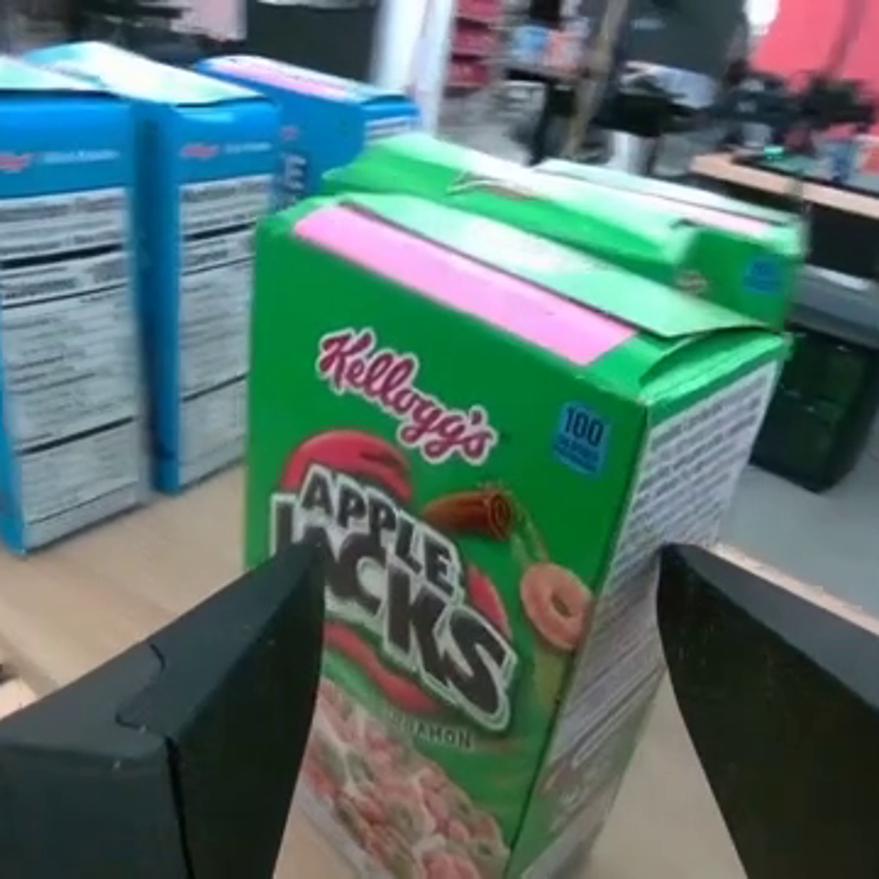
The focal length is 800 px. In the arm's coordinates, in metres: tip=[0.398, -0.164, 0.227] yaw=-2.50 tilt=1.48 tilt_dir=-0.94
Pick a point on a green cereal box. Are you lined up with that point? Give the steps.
Green cereal box: pixel (506, 401)
Spot straight below the gripper: (499, 581)
Error right in the image ≈ -0.002 m
Error up in the image ≈ 0.006 m
Image right, in the arm's axes = (cos(yaw), sin(yaw)) = (cos(-2.50), sin(-2.50)) = (-0.801, -0.598)
Image up, in the arm's axes = (-sin(yaw), cos(yaw)) = (0.598, -0.801)
Move = error right * image right + error up * image up = -0.002 * (-0.801, -0.598) + 0.006 * (0.598, -0.801) = (0.005, -0.004) m
Target = tip + move = (0.398, -0.164) + (0.005, -0.004) = (0.403, -0.168) m
Distance to move = sqrt(0.005^2 + (-0.004)^2) = 0.006 m
Lined up (within 0.02 m)? 0.006 < 0.02, so yes
